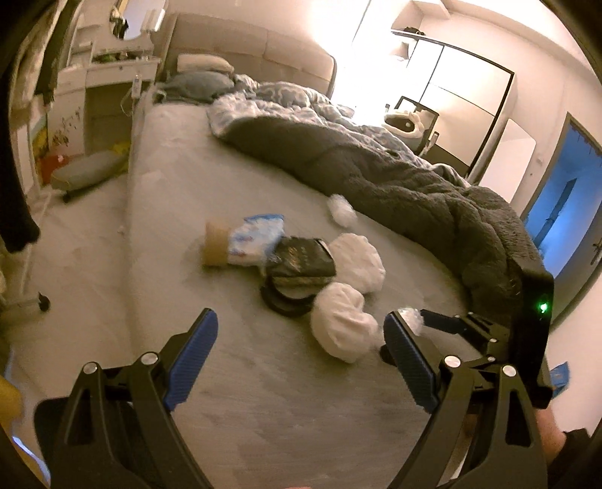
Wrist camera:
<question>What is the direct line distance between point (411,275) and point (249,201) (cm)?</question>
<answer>Roughly 26.2 centimetres</answer>
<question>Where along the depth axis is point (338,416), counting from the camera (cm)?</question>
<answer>Roughly 13.9 centimetres</answer>
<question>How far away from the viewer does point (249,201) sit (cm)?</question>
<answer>Roughly 32.9 centimetres</answer>
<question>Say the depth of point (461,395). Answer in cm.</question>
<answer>Roughly 4.9 centimetres</answer>
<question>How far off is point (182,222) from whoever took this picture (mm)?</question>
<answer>Roughly 255 millimetres</answer>
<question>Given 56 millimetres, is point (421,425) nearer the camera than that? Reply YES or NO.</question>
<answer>NO</answer>
